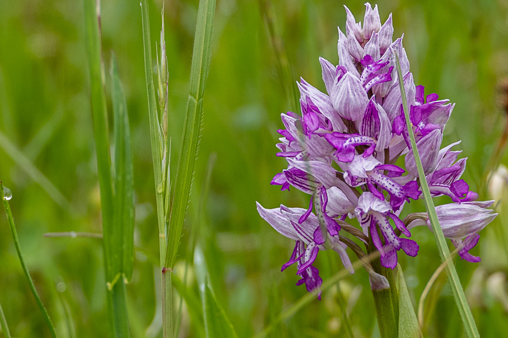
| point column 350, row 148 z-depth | 183 millimetres |
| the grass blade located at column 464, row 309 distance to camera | 177 millimetres |
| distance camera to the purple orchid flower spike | 183 millimetres |
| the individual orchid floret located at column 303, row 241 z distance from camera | 193 millimetres |
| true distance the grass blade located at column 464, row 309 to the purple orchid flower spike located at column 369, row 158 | 33 millimetres |
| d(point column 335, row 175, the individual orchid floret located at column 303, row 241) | 15 millimetres |
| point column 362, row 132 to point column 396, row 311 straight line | 35 millimetres |
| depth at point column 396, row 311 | 184 millimetres |
